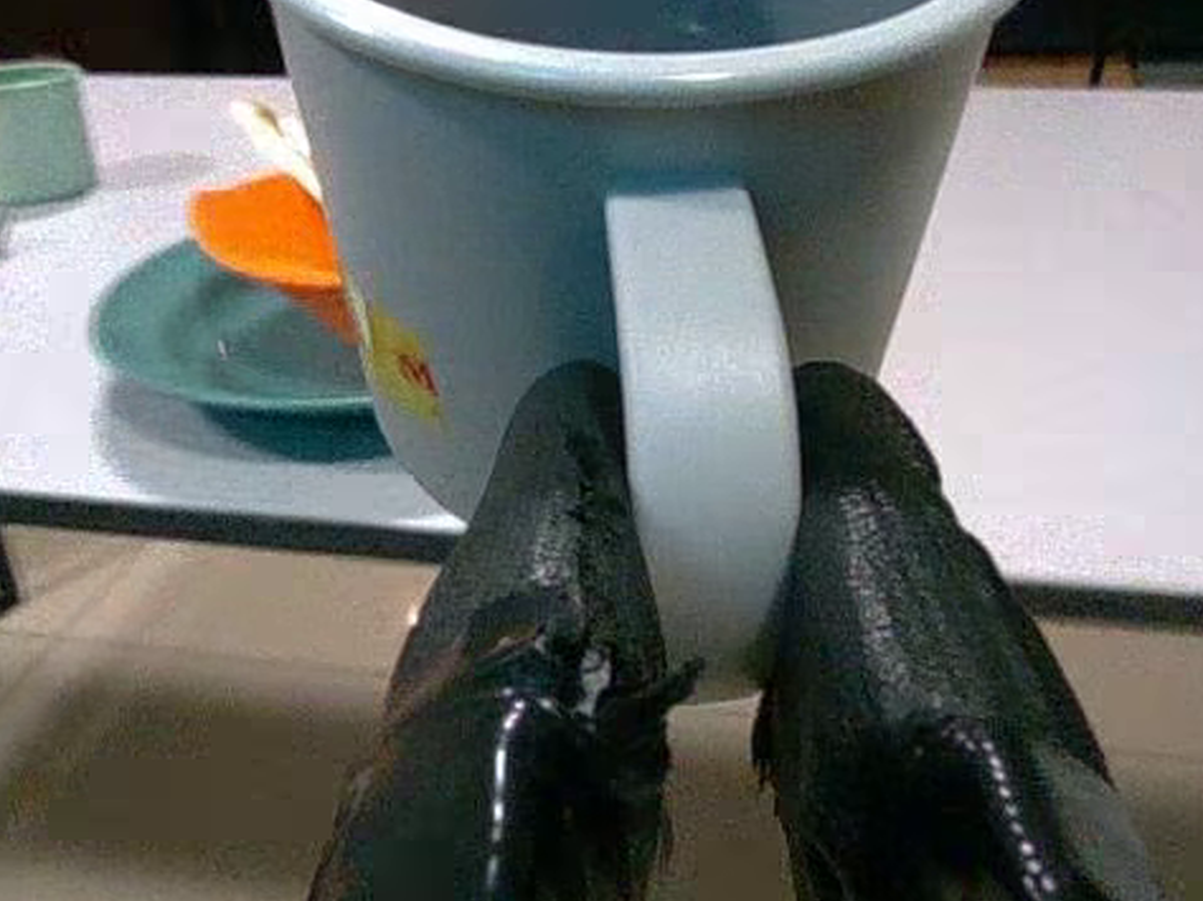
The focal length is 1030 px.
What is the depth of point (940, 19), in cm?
8.5
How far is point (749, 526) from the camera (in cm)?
6.8
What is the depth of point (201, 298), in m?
0.463
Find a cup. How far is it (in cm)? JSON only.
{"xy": [635, 13], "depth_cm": 15.3}
